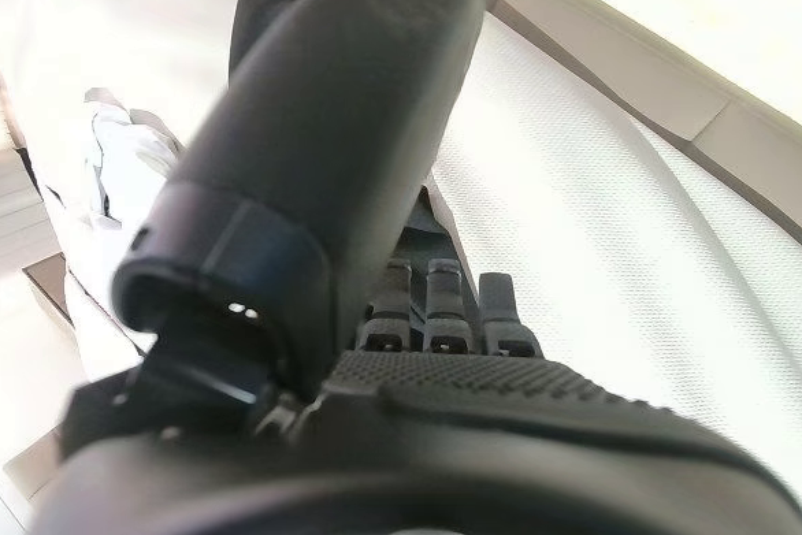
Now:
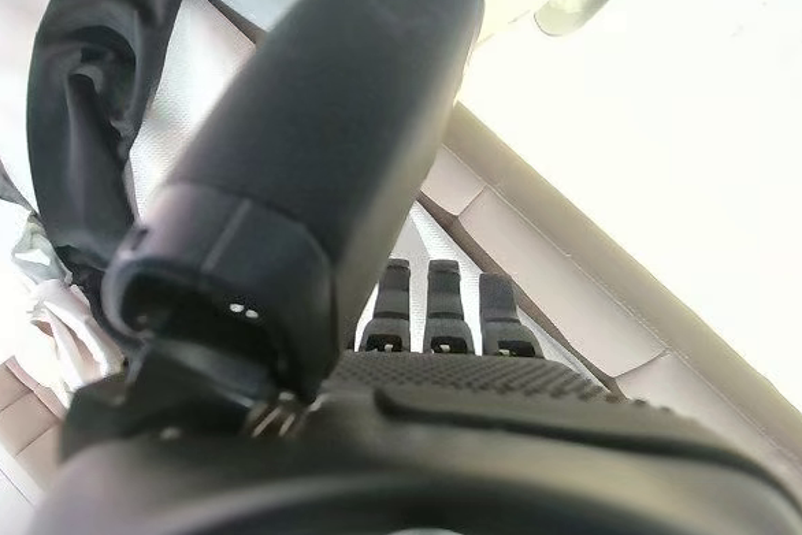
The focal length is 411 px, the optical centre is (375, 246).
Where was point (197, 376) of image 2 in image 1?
on the gripper
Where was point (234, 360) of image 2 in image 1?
on the gripper
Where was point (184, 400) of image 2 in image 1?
on the gripper
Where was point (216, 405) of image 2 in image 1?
on the gripper
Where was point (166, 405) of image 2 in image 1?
on the gripper
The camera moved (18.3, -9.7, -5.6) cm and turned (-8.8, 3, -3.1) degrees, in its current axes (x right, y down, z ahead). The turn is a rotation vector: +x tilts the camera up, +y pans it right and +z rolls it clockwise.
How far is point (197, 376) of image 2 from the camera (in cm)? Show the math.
In image 1: it moves with the camera, so can't triangulate
Estimated depth ≈ 5.2 cm
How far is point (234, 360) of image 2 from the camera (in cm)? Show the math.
In image 1: it moves with the camera, so can't triangulate
Estimated depth ≈ 5.3 cm
